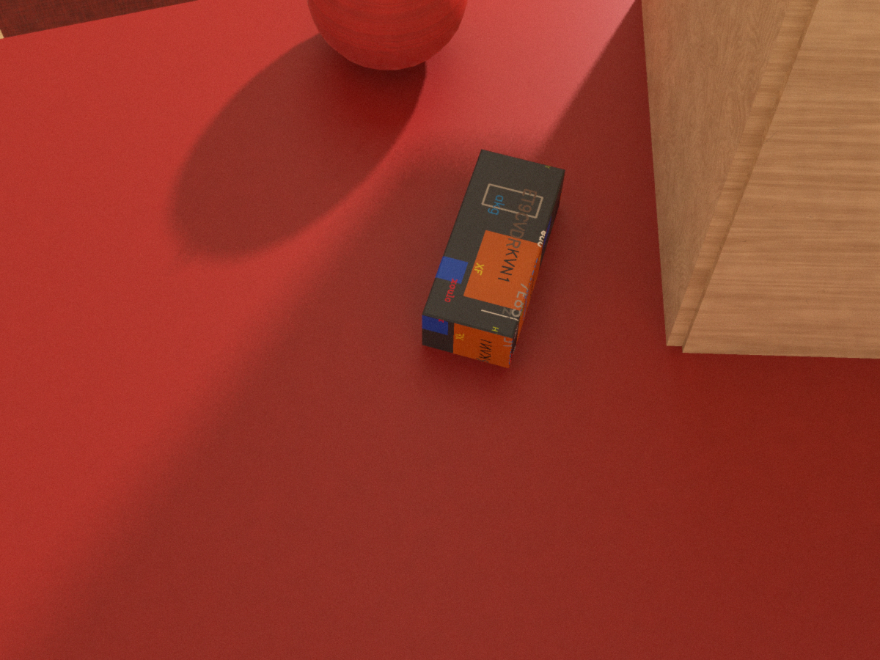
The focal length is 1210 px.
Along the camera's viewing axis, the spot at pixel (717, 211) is 47 cm out.
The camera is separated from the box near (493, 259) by 55 cm.
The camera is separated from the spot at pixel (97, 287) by 58 cm.
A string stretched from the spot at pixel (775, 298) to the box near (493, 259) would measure 13 cm.
